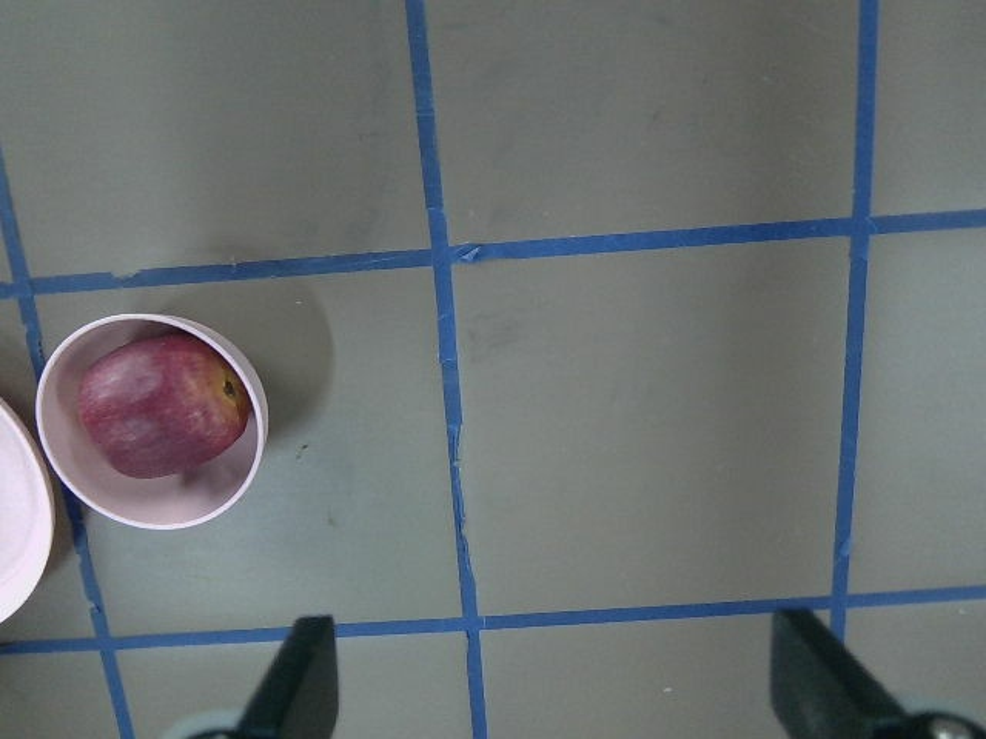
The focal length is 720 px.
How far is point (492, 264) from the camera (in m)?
0.41
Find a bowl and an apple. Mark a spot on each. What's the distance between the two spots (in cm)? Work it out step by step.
Bowl: pixel (190, 499), depth ≈ 40.4 cm
Apple: pixel (162, 401), depth ≈ 35.8 cm
Gap across the image ≈ 5.8 cm
Depth gap = 40.4 - 35.8 = 4.6 cm
Total distance = √(gap across the image² + depth gap²) = √(5.8² + 4.6²) = 7.4 cm
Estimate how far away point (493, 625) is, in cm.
46.5
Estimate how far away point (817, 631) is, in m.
0.13
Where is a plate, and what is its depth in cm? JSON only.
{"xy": [25, 484], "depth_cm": 44.0}
